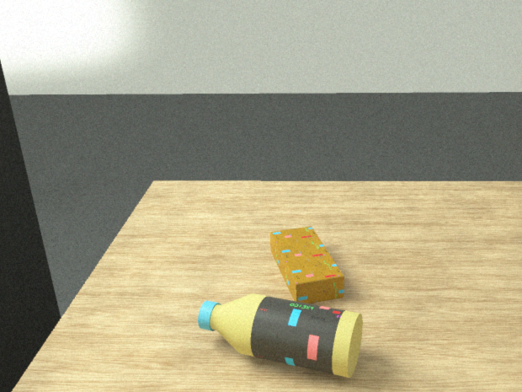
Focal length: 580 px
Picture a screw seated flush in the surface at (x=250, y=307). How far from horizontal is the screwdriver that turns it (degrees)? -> about 71 degrees
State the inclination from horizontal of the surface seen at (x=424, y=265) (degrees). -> about 0 degrees
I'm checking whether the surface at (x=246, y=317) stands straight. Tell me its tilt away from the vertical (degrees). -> about 50 degrees
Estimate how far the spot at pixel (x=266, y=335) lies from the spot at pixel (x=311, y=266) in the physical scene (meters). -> about 0.154 m
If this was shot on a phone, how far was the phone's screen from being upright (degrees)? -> about 25 degrees
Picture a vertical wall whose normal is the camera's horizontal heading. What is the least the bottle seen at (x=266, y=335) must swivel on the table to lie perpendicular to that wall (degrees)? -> about 67 degrees
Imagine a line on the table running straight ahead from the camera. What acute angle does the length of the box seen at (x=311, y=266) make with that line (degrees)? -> about 11 degrees
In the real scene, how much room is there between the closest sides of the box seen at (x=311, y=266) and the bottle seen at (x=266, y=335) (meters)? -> about 0.053 m
